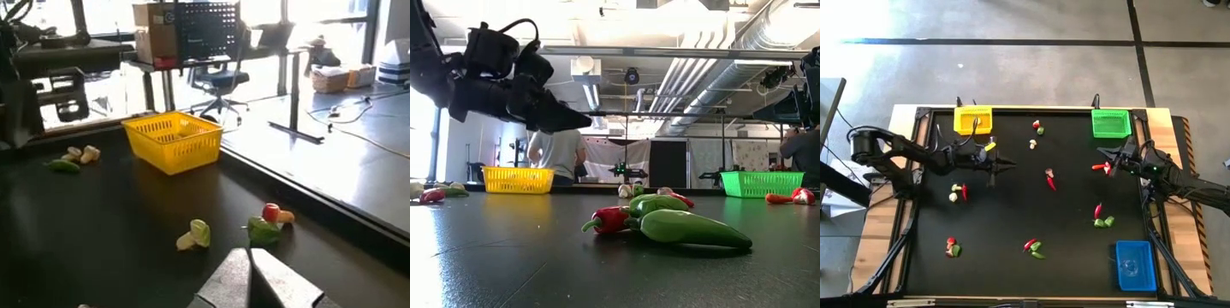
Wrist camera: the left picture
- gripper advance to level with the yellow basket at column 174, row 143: 43 centimetres
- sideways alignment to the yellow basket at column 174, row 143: 8 centimetres left
